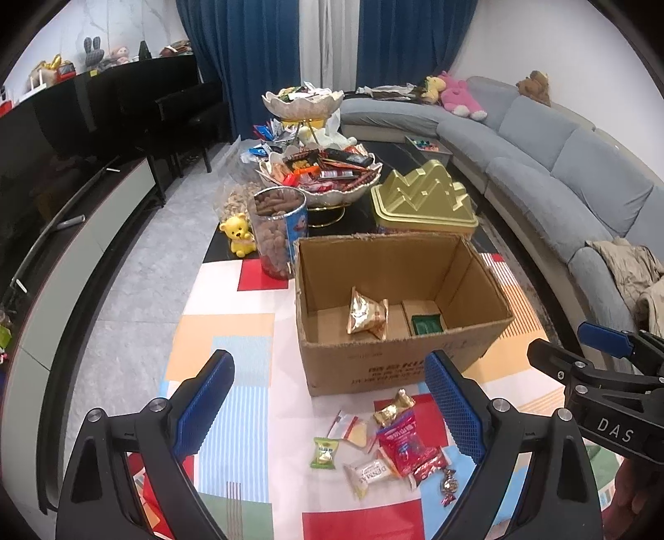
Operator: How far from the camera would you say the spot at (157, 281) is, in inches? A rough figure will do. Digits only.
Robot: 39
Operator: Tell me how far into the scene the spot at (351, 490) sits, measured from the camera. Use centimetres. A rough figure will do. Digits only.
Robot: 24
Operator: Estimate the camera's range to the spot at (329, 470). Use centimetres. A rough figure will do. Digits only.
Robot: 26
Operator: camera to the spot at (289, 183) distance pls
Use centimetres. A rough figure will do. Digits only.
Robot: 49
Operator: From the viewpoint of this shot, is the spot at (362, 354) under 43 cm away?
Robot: yes
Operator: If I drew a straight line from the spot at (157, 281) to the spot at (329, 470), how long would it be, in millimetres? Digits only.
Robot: 1120
